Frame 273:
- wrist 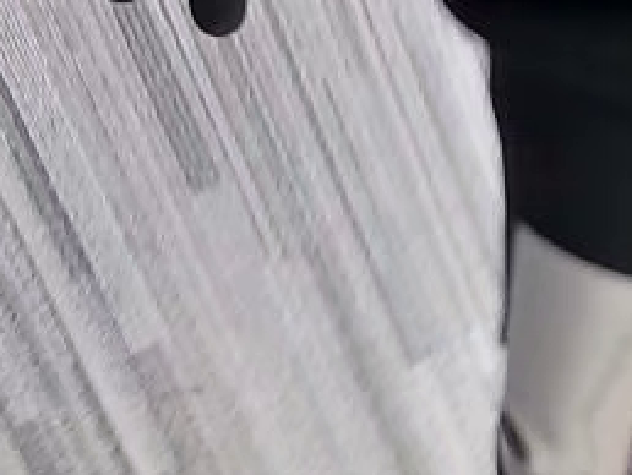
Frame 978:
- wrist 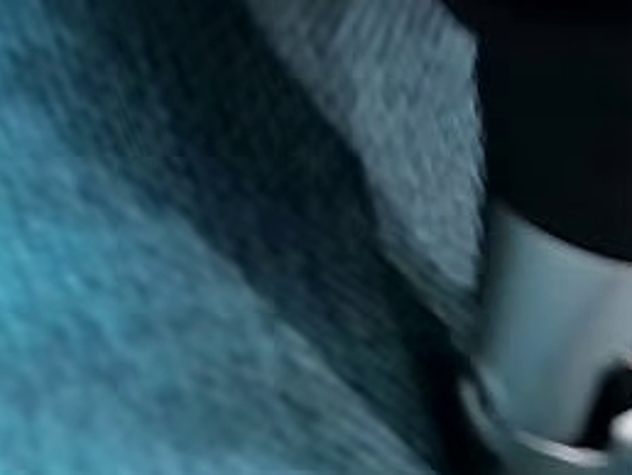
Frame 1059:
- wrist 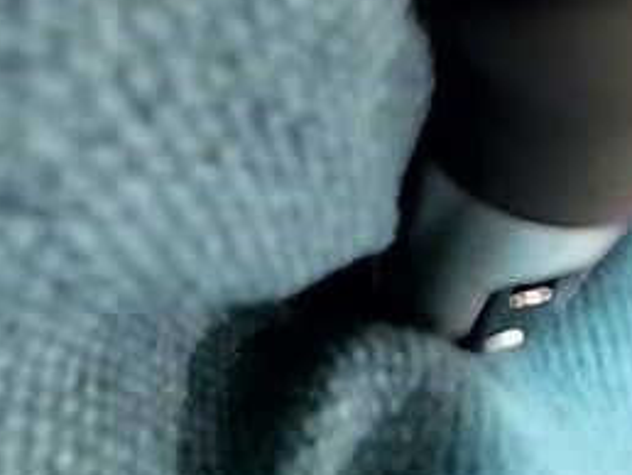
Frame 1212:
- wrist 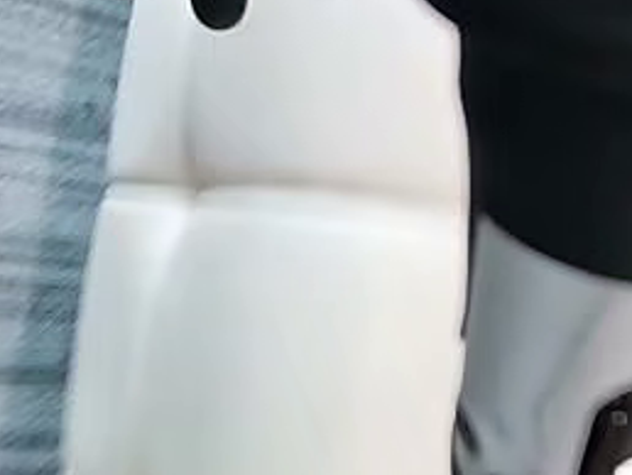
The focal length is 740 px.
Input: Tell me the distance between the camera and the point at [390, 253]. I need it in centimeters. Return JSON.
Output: {"value_cm": 31.5}
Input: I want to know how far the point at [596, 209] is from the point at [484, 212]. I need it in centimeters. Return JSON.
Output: {"value_cm": 1.2}
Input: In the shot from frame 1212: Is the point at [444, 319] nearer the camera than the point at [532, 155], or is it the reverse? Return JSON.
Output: {"value": "point at [532, 155]"}
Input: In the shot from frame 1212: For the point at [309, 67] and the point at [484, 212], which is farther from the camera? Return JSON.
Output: {"value": "point at [309, 67]"}
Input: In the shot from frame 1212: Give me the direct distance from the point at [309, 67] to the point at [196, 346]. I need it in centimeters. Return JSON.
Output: {"value_cm": 14.7}
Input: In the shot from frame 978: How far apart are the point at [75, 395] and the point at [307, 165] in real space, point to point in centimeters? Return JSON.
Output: {"value_cm": 4.1}
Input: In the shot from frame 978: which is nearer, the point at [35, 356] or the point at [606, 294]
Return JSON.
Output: {"value": "point at [606, 294]"}
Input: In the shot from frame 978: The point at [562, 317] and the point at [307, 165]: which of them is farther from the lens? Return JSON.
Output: {"value": "point at [307, 165]"}
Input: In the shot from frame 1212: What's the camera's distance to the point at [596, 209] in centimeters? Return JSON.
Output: {"value_cm": 6.2}
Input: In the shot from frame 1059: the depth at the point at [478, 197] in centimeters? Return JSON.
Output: {"value_cm": 7.1}
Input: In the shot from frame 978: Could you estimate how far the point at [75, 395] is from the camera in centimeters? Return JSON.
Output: {"value_cm": 9.2}
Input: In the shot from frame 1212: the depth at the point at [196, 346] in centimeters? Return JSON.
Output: {"value_cm": 37.1}
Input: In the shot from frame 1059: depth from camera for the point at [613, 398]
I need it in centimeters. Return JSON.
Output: {"value_cm": 8.8}
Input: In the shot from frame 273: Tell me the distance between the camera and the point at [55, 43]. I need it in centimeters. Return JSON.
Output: {"value_cm": 58.9}
